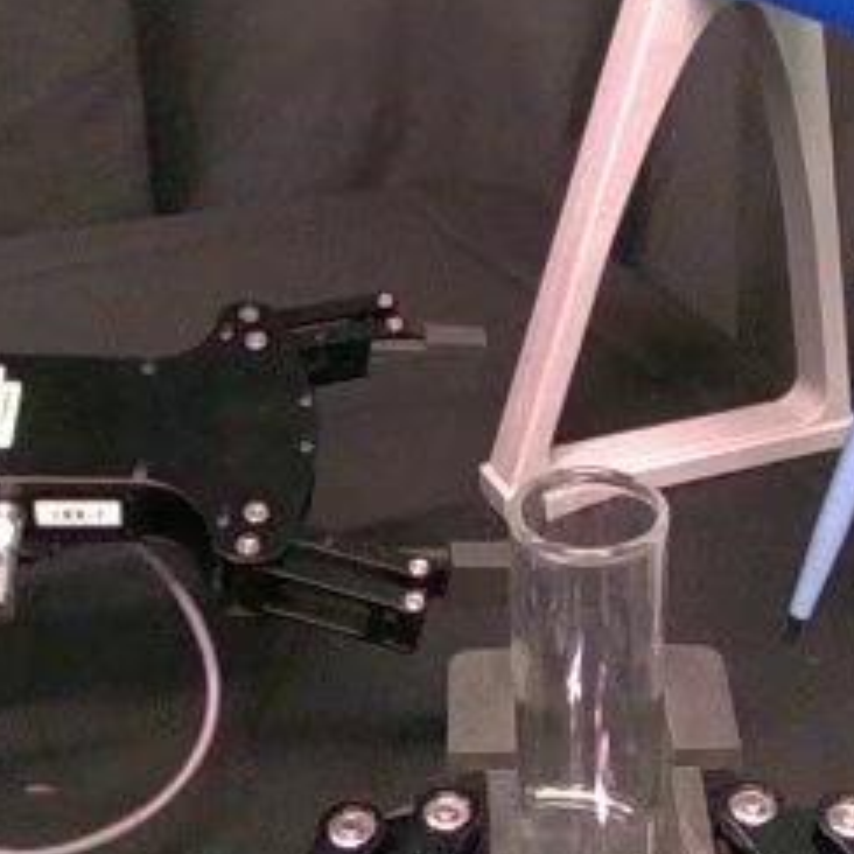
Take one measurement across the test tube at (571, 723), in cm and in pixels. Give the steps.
True span ≈ 1.6 cm
Opposite edges: (514, 726), (665, 720)
Span in pixels = √((665 − 514)² + (726 − 720)²) = 151 px
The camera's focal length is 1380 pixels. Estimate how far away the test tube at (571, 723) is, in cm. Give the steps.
Distance from the camera = focal length × true span / span in pixels = 1380 × 1.6 / 151 = 14.6 cm
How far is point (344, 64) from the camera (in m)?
0.810
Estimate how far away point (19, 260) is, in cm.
72.7
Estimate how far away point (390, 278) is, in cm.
71.8
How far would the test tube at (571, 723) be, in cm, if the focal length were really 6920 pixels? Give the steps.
Distance from the camera = focal length × true span / span in pixels = 6920 × 1.6 / 151 = 73.3 cm
